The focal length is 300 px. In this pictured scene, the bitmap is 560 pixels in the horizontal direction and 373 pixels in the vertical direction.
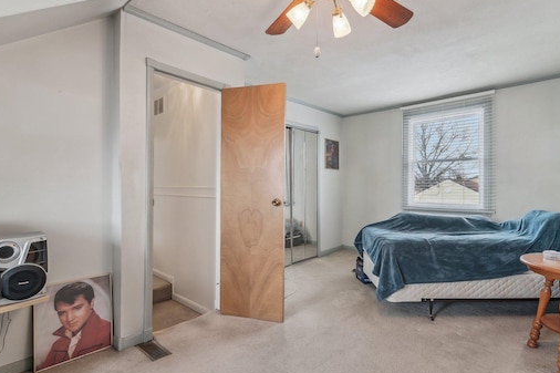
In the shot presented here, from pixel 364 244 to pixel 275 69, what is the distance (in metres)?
2.20

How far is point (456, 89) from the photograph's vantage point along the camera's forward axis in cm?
384

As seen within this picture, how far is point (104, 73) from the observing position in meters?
2.33

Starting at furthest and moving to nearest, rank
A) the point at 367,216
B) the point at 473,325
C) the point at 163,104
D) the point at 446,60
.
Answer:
1. the point at 367,216
2. the point at 163,104
3. the point at 446,60
4. the point at 473,325

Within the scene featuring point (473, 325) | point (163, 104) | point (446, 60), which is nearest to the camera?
point (473, 325)

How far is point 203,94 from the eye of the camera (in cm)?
312

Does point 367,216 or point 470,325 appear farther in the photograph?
point 367,216

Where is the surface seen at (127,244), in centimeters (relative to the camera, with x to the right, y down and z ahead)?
(-108, 42, 225)

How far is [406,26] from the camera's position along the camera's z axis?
2.41m

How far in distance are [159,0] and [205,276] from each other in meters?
2.33

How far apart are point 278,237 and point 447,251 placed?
4.97ft

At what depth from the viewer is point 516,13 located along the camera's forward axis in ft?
7.10

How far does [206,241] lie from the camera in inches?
120

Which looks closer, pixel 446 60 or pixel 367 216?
pixel 446 60

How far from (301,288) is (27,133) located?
271 cm

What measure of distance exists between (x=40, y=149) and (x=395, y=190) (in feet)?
14.2

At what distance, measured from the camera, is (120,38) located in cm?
225

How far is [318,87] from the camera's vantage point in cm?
399

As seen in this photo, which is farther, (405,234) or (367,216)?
(367,216)

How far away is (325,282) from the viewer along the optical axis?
11.7ft

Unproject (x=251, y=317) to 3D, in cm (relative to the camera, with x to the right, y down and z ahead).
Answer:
(-24, 115, 263)

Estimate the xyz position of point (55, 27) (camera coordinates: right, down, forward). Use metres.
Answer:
(-1.39, -0.99, 2.06)

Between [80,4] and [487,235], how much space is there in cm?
376
